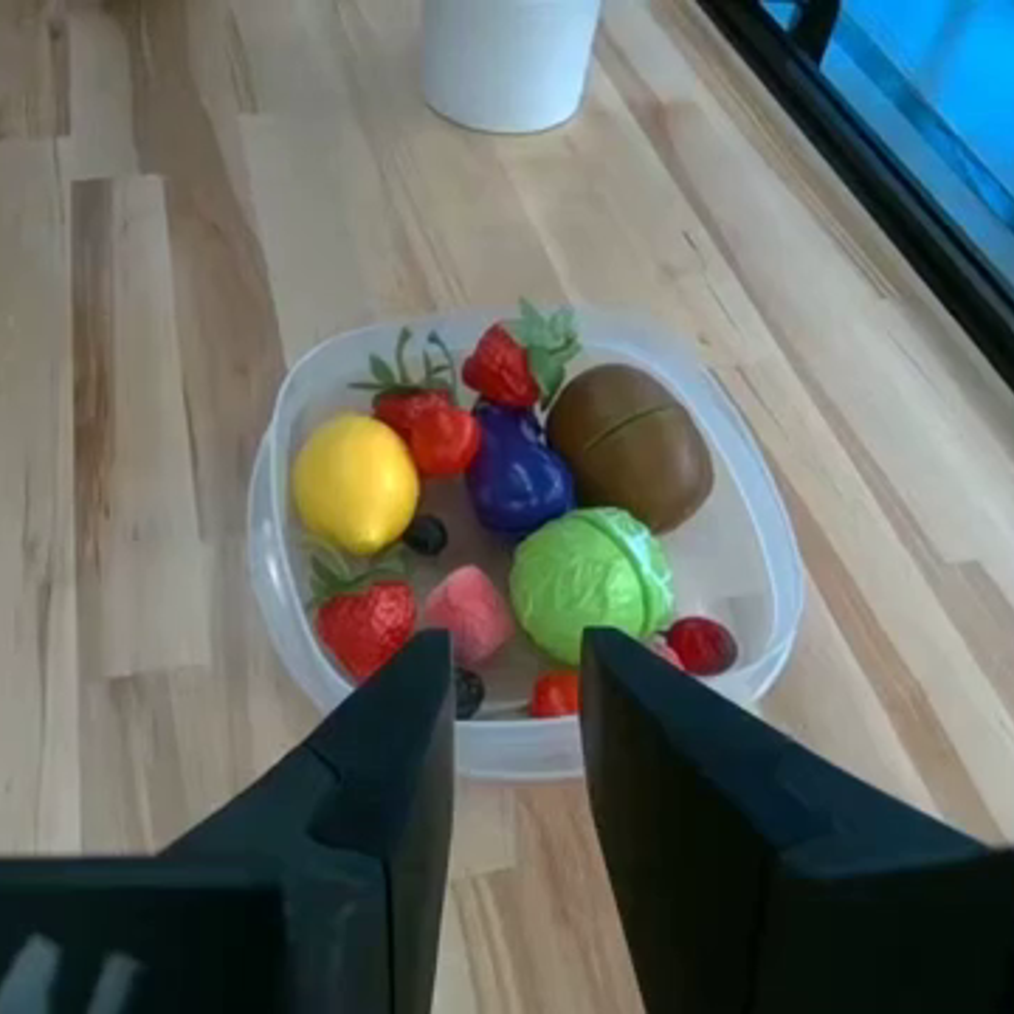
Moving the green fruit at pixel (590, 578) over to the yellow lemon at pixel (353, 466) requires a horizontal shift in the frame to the left.
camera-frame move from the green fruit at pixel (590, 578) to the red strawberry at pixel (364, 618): 7 cm left, 1 cm down and 0 cm forward
